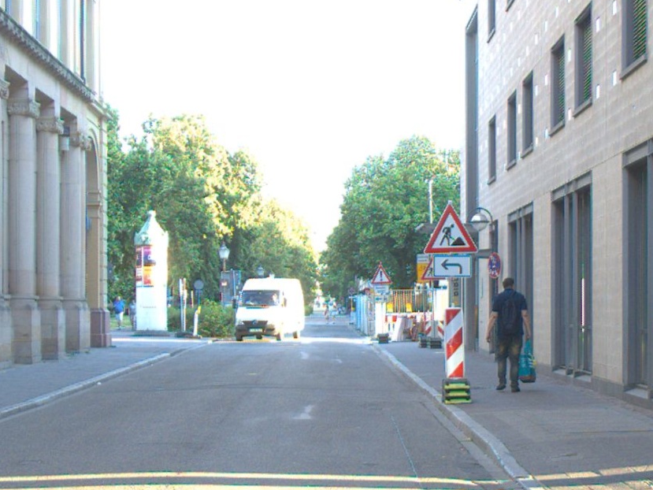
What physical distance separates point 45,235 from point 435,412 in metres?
16.5

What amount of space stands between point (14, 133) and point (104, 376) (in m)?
6.45

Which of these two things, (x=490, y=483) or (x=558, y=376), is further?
(x=558, y=376)

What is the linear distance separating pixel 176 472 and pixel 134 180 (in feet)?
220

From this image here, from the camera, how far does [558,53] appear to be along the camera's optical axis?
24.4 meters

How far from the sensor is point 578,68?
22034 millimetres

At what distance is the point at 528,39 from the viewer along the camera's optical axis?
27.6m

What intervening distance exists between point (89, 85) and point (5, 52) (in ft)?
38.9

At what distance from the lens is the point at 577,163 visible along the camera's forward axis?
2203cm

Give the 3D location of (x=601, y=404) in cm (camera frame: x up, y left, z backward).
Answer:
(-215, -389, -1780)

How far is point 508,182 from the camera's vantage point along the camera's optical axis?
30573 mm

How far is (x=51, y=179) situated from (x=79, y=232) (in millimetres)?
3166

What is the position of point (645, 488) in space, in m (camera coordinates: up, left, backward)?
(-1.93, -2.65, -10.44)

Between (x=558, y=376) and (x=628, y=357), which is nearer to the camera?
(x=628, y=357)

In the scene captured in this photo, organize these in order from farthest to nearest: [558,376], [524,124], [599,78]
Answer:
[524,124], [558,376], [599,78]

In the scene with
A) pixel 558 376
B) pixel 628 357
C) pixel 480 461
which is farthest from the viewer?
pixel 558 376

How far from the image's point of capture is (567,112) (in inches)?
901

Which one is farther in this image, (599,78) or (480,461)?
(599,78)

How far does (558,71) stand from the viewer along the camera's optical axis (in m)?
24.5

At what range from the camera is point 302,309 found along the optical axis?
56.5 meters

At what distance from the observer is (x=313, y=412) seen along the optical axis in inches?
718

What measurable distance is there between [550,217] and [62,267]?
16.1 m

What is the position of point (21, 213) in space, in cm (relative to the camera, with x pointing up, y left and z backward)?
(71, 713, -3003)
